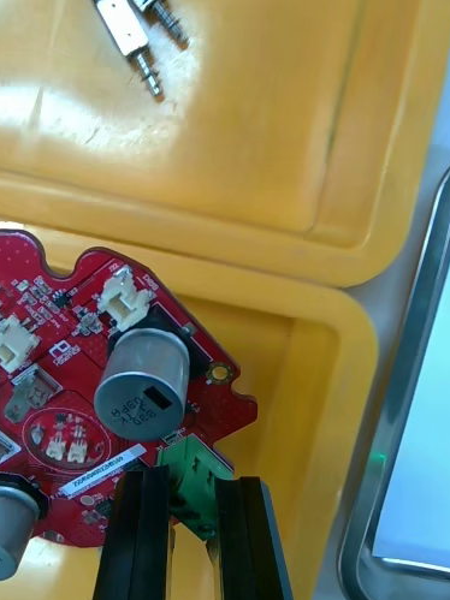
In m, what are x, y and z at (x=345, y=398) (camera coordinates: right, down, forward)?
(0.049, 0.040, 0.198)

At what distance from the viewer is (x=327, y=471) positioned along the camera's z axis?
0.20m

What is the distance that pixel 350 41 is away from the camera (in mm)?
239

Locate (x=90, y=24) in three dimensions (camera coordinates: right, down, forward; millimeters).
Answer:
(-68, -140, 226)

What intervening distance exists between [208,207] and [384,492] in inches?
7.24

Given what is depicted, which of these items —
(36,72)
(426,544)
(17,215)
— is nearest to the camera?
(17,215)

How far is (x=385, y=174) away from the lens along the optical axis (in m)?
0.19

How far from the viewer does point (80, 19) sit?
0.738 ft

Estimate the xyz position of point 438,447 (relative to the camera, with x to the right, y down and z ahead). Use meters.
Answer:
(0.119, 0.082, 0.277)

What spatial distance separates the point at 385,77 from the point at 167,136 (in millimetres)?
106

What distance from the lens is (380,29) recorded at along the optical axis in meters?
0.21

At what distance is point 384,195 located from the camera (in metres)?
0.19

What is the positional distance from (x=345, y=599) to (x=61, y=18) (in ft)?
1.09

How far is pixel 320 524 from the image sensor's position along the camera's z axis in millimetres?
206

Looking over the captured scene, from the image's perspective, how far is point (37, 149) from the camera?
233 mm

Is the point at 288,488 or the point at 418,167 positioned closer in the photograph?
the point at 418,167

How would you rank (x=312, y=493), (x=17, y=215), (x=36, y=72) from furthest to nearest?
1. (x=36, y=72)
2. (x=312, y=493)
3. (x=17, y=215)

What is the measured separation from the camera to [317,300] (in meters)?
0.19

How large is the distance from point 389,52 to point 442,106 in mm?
70

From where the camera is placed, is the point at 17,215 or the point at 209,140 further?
the point at 209,140

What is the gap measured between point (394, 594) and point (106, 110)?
0.984 ft

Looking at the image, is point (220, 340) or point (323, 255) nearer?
point (323, 255)

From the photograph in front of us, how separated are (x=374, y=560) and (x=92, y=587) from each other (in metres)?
0.16
